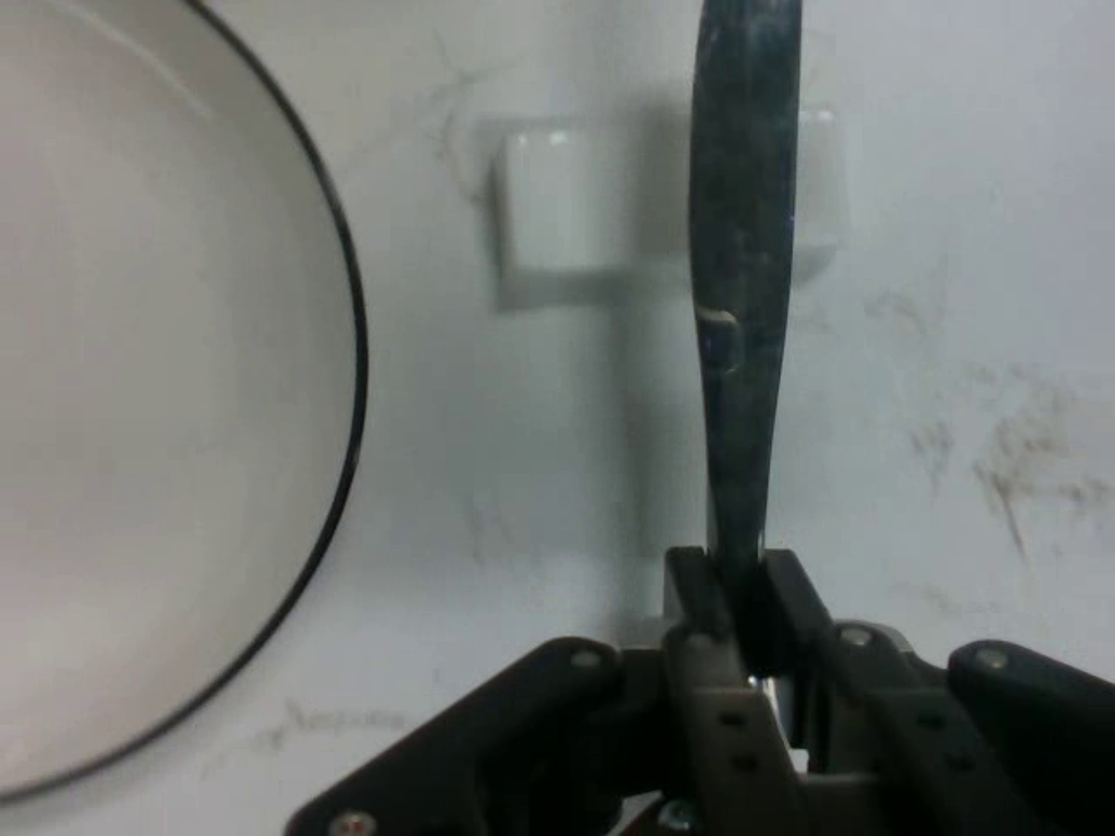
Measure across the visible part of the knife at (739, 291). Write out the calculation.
True span ≈ 1.5 cm
Edges: (691, 290), (789, 294)
Apparent span = √((789 - 691)² + (294 - 290)²) = 98 px
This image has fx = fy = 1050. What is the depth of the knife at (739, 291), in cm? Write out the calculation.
Distance from the camera = focal length · true span / apparent span = 1050 · 1.5 / 98 = 16.1 cm
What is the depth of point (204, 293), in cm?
22.2
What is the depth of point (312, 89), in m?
0.225
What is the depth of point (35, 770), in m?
0.221
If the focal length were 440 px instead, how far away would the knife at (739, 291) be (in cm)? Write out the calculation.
Distance from the camera = focal length · true span / apparent span = 440 · 1.5 / 98 = 6.7 cm
